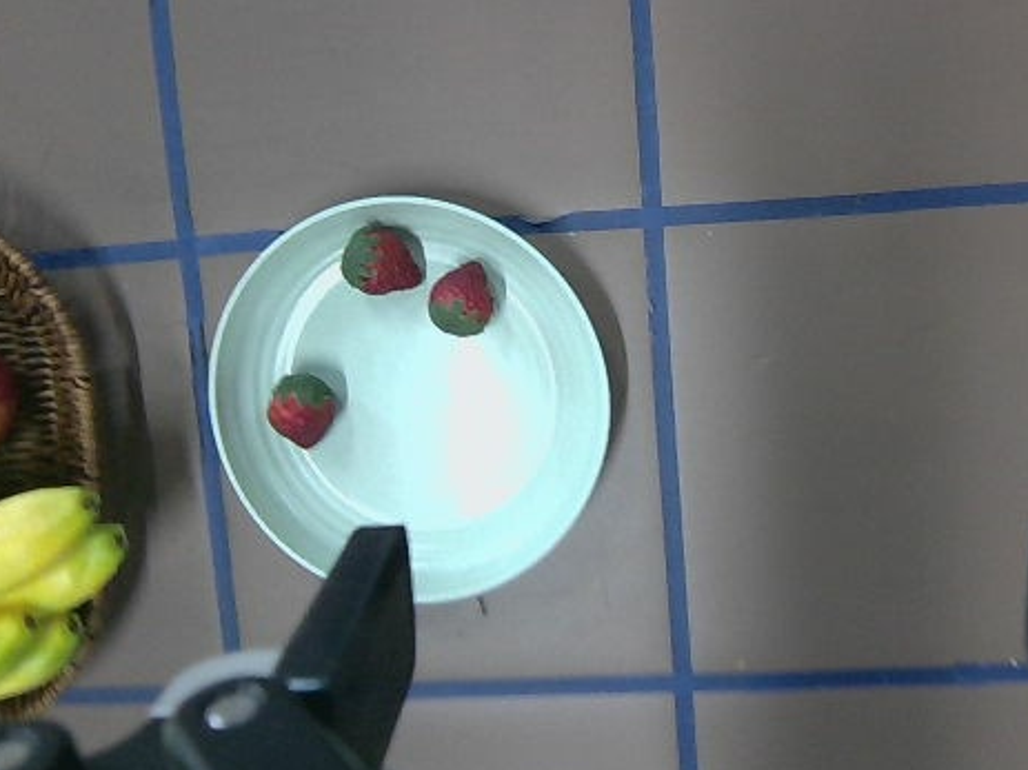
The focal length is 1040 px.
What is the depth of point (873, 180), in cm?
49.8
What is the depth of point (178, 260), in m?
0.530
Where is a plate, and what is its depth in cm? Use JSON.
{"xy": [465, 442], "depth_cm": 52.3}
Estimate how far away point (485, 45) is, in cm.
50.5
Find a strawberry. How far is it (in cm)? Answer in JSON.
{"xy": [460, 298], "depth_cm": 49.0}
